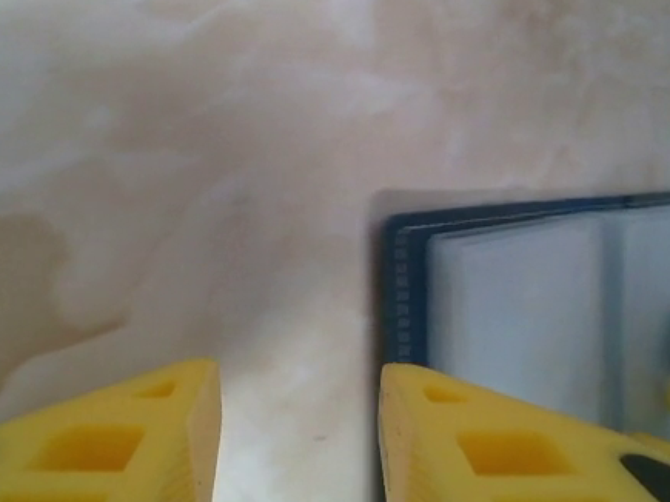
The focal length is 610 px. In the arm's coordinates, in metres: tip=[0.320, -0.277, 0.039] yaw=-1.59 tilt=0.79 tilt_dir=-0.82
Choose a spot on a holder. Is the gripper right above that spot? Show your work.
Holder: at (553, 296)
Where the gripper would land: (224, 358)
Error right in the picture ≈ 0.090 m
Error up in the picture ≈ 0.006 m
Picture right, in the arm's axes = (cos(yaw), sin(yaw)) = (cos(-1.59), sin(-1.59)) = (-0.019, -1.000)
Picture up, in the arm's axes = (-sin(yaw), cos(yaw)) = (1.000, -0.019)
Move = error right × picture right + error up × picture up = 0.090 × (-0.019, -1.000) + 0.006 × (1.000, -0.019) = (0.004, -0.090) m
Goal = tip + move = (0.320, -0.277) + (0.004, -0.090) = (0.324, -0.367) m
Length of the move = √(0.004² + (-0.090)²) = 0.090 m
Lined up (within 0.02 m)? 0.090 ≥ 0.02, so no
